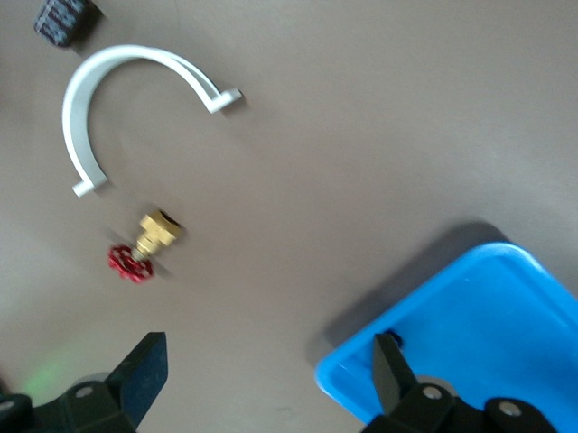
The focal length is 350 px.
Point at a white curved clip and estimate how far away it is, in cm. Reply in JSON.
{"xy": [93, 69], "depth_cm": 31.1}
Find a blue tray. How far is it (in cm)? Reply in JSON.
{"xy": [489, 327], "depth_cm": 37.7}
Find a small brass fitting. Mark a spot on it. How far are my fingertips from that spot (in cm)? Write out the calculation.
Where the fingertips would meet: pixel (269, 352), depth ≈ 16.4 cm
Small brass fitting: pixel (161, 229), depth ≈ 35.9 cm
Ahead = object depth − fingertip depth = 35.9 − 16.4 = 19.5 cm
Right of the fingertips ≈ -12.4 cm
Down from the fingertips ≈ -5.3 cm
Straight-line distance = √(ahead² + right² + down²) = √(19.5² + (-12.4)² + (-5.3)²) = 23.7 cm
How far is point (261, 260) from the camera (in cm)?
38.5
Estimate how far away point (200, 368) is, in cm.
46.0
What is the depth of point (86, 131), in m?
0.352
